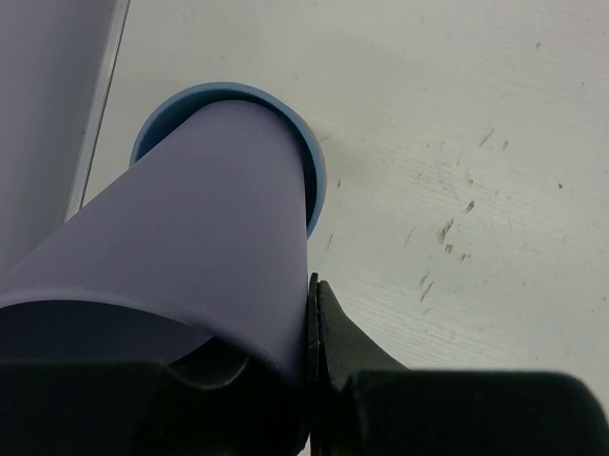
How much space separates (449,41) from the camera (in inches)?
11.76

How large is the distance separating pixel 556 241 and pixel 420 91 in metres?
0.163

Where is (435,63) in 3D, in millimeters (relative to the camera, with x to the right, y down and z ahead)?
(99, -125, 303)

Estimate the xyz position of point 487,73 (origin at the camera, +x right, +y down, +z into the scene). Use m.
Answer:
(0.138, -0.117, 0.300)

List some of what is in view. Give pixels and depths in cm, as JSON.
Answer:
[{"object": "lavender cup", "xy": [187, 242], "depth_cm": 9.2}, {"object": "blue cup", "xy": [314, 170], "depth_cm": 20.1}]

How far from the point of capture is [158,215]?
3.85 inches

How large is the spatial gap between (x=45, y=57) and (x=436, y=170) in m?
0.315

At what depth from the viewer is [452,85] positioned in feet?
0.999

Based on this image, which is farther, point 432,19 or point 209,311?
point 432,19

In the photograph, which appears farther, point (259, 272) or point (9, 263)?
point (9, 263)

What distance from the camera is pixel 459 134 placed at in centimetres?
31.1

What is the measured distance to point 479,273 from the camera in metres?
0.330

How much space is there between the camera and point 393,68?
307 mm

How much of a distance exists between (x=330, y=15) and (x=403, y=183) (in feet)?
0.459

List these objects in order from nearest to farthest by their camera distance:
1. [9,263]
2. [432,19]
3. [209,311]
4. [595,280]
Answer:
[209,311] < [432,19] < [595,280] < [9,263]

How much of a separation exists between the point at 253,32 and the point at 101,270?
28.3 cm

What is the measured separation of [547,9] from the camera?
0.942 feet

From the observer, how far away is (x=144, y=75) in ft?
1.080
